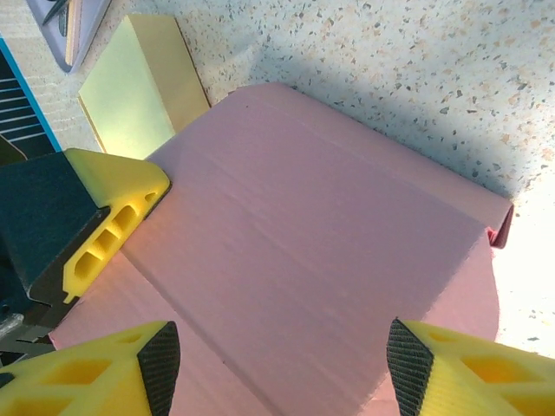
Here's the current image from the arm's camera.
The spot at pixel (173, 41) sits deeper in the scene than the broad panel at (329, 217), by 11.9 centimeters.
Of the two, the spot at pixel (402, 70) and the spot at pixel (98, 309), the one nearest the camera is the spot at pixel (98, 309).
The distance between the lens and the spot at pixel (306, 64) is 20.5 centimeters.
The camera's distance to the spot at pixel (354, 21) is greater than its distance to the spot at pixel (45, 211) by 5.3 centimeters.
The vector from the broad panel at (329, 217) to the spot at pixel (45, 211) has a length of 10.9 centimeters.
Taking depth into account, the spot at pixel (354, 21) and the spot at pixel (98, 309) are 18.3 centimeters apart.
